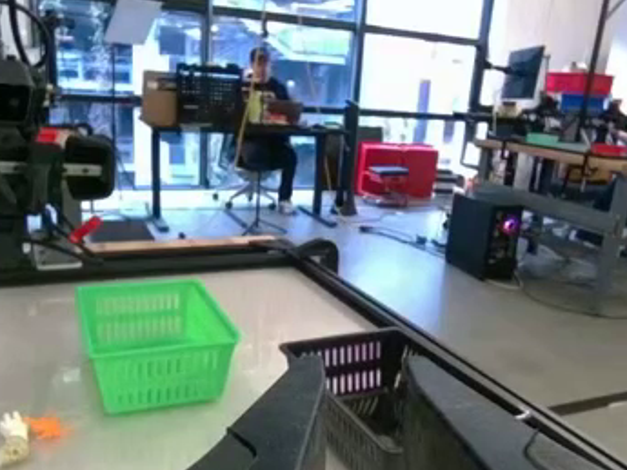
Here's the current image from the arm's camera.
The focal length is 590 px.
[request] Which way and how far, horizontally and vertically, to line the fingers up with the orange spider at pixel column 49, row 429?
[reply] 18.7 cm left and 16.5 cm down.
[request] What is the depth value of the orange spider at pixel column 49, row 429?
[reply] 38.6 cm.
